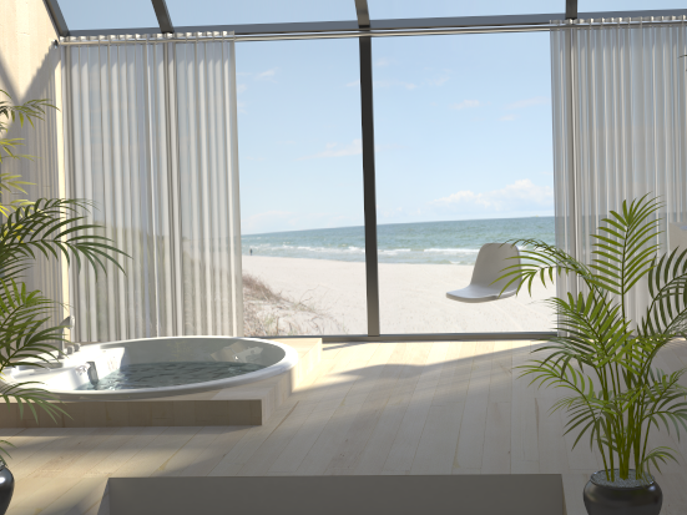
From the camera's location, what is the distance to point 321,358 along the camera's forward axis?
22.9 ft

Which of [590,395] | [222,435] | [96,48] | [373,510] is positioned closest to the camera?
[590,395]

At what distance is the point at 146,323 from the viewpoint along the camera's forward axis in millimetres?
7603

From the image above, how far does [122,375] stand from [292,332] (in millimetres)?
11124

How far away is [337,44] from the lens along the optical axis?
1738cm

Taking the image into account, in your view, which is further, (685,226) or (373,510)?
(685,226)

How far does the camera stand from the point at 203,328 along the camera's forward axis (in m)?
7.58

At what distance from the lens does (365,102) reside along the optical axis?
7.34 meters

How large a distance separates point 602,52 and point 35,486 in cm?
432

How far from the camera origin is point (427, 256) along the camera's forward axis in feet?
58.1

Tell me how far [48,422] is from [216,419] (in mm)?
825

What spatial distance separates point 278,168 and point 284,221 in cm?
83

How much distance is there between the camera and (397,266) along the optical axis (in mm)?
17744

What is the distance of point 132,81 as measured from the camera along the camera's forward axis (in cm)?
748

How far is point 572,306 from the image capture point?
3.40 metres

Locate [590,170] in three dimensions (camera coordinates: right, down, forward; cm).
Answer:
(161, -57, 709)

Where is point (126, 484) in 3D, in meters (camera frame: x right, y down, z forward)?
(-0.87, 0.91, 4.66)

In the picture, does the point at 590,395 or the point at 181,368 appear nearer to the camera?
the point at 590,395

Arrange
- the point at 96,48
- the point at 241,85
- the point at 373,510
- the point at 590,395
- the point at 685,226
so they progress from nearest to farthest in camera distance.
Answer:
the point at 590,395
the point at 373,510
the point at 685,226
the point at 96,48
the point at 241,85

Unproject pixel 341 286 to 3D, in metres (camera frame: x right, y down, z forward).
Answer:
(-0.03, 0.45, 17.76)

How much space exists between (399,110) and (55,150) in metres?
10.5

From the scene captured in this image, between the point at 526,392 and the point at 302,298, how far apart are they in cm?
1200

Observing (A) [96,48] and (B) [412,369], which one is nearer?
(B) [412,369]
